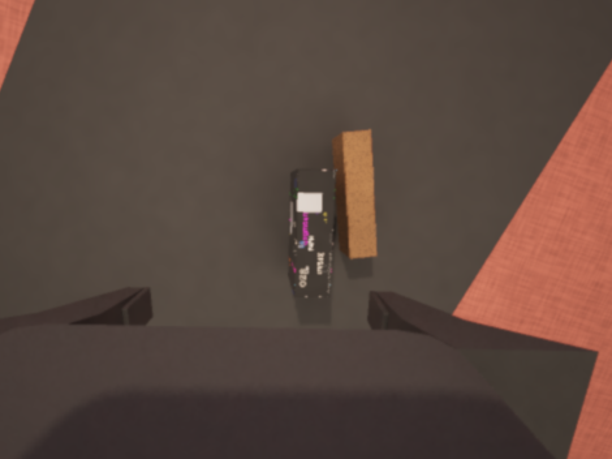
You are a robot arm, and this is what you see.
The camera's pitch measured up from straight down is 10°.
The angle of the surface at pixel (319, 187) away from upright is 90°.
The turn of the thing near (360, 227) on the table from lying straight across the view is 85°.
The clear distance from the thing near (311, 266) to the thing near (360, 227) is 1.0 centimeters.
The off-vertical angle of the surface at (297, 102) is 90°.
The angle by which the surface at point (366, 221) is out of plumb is 90°.
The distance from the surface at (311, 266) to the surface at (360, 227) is 4.9 centimeters.
